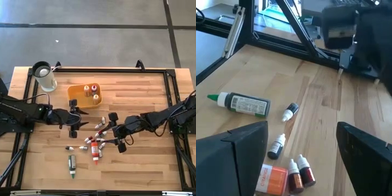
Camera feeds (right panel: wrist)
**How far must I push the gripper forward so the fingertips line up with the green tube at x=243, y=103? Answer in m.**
0.202 meters

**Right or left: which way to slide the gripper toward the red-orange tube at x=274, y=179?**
left

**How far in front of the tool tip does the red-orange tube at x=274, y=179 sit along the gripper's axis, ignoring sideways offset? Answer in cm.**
7.9 centimeters

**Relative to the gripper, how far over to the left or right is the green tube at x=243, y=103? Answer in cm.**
9.2 centimeters left

